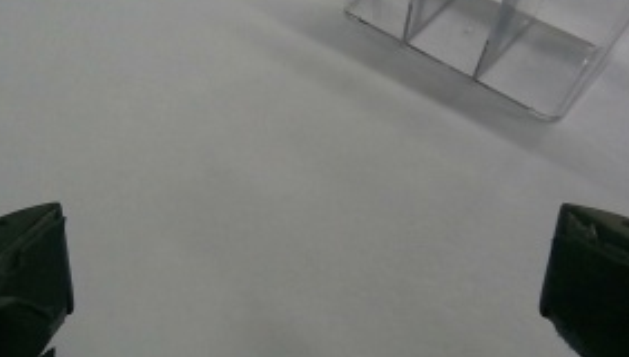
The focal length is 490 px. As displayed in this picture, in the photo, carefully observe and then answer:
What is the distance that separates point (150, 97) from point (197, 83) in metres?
0.026

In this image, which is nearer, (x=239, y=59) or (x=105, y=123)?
(x=105, y=123)

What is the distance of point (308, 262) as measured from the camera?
8.08 inches

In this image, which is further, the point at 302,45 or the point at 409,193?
the point at 302,45

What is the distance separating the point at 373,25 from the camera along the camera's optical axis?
0.901 feet

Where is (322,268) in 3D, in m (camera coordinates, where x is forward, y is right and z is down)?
(0.204, 0.003, 0.038)

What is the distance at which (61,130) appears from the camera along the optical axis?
9.54 inches

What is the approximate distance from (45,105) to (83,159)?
0.047 metres

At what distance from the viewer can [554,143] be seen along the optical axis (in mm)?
236

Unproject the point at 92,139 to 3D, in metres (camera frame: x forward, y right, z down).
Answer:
(0.239, -0.114, -0.020)

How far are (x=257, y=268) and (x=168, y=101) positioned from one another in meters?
0.107

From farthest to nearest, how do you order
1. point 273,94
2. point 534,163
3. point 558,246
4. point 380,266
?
point 273,94
point 534,163
point 380,266
point 558,246

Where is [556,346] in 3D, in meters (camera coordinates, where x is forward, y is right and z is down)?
(0.188, 0.089, 0.063)

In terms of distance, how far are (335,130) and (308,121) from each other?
1.4 centimetres

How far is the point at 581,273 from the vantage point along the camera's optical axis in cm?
8.3

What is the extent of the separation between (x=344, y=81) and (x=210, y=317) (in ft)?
0.451

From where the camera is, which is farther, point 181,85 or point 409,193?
point 181,85

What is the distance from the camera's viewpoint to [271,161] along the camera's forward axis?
23.2 centimetres

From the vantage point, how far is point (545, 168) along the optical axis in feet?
0.751

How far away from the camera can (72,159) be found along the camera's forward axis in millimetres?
233

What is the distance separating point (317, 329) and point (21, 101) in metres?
0.203

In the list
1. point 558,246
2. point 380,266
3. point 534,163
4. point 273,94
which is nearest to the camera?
point 558,246

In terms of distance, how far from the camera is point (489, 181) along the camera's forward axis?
0.740 feet
